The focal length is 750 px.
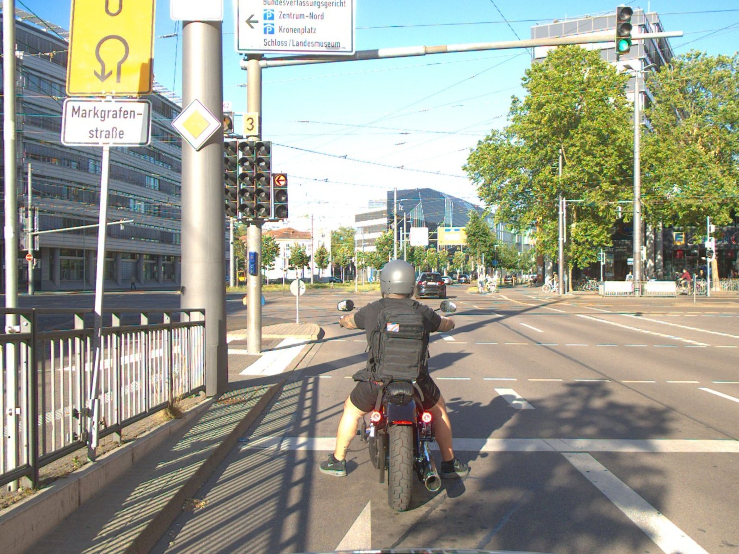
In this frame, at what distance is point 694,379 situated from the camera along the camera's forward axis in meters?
11.2

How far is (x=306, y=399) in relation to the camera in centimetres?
917

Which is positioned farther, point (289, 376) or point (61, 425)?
point (289, 376)

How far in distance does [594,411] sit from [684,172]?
56.0 meters

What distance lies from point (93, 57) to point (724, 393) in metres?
8.64

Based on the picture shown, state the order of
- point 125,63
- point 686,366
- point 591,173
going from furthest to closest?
point 591,173 > point 686,366 > point 125,63

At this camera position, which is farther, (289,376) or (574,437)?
(289,376)

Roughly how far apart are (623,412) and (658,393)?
182cm

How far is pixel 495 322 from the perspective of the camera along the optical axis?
77.7 ft

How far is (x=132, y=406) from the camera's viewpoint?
5719 millimetres

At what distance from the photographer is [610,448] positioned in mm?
6633

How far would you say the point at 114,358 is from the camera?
1260 centimetres

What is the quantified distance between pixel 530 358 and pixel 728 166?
55.9 metres

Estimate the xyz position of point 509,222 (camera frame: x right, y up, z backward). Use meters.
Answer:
(12.77, 4.74, -67.87)

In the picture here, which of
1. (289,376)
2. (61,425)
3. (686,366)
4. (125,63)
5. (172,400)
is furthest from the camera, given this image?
(686,366)

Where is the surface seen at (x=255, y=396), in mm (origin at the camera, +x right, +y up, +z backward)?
(-1312, -1306, -8610)

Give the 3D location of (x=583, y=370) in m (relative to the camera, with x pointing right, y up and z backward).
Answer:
(3.50, -1.46, -12.10)

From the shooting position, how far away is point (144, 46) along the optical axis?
5292mm

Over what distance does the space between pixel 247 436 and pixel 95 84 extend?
10.7ft

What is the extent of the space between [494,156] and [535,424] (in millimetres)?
59284

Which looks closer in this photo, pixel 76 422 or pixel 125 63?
pixel 76 422

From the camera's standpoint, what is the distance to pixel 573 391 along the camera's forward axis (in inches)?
383

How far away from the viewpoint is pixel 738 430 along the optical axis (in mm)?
7411
